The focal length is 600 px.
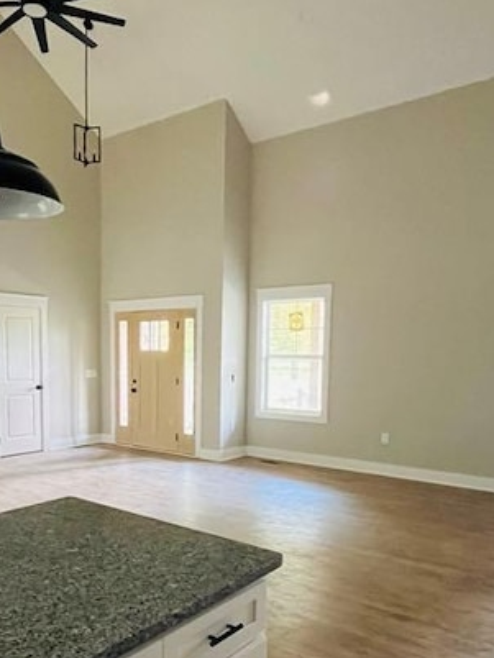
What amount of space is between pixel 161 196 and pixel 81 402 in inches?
121

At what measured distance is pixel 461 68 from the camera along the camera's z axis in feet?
21.3

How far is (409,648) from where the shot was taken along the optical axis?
9.43 ft

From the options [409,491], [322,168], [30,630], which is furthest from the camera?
[322,168]

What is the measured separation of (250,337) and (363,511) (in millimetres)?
3233

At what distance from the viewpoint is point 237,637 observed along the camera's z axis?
147 cm

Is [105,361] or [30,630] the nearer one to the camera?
[30,630]

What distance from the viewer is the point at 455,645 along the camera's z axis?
294 centimetres

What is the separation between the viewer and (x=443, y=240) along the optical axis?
6692 millimetres

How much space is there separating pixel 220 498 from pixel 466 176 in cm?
409

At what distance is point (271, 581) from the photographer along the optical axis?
369cm

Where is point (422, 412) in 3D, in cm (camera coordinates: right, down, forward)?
(188, 96, 669)

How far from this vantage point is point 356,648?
2847 millimetres

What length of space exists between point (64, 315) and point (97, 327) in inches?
24.1

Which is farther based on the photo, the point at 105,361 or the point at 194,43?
the point at 105,361

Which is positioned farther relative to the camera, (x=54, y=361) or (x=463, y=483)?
(x=54, y=361)

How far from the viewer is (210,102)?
7.66 m

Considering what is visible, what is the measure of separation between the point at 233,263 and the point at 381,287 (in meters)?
1.83

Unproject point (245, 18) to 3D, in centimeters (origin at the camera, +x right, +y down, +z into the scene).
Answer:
(-7, -303, 649)

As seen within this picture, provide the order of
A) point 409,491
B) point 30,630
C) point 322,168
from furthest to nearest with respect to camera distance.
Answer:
point 322,168 > point 409,491 > point 30,630

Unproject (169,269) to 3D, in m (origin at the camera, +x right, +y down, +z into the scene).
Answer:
(-1.05, -0.72, 7.96)

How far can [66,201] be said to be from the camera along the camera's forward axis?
8.15m

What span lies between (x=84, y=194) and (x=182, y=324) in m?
2.42
